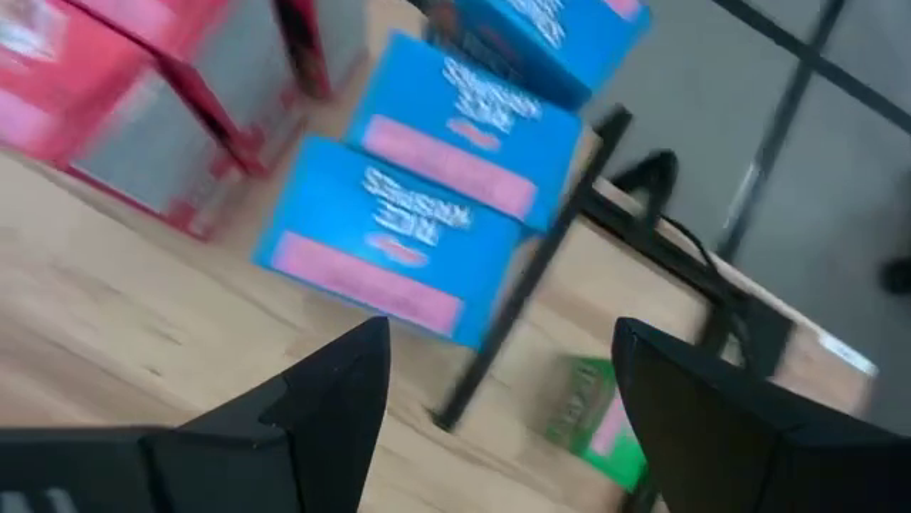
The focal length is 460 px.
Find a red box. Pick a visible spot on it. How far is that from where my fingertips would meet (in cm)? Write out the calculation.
Where the fingertips would meet: at (507, 338), depth ≈ 10.9 cm
Red box: at (96, 116), depth ≈ 12.9 cm
Ahead = object depth − fingertip depth = 12.9 − 10.9 = 2.0 cm
Right of the fingertips ≈ -11.4 cm
Down from the fingertips ≈ -5.9 cm
Distance = √(ahead² + right² + down²) = √(2.0² + (-11.4)² + (-5.9)²) = 13.0 cm
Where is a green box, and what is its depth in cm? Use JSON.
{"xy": [590, 429], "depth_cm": 30.3}
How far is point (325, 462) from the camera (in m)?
0.070
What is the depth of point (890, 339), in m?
1.379
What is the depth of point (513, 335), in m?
0.415
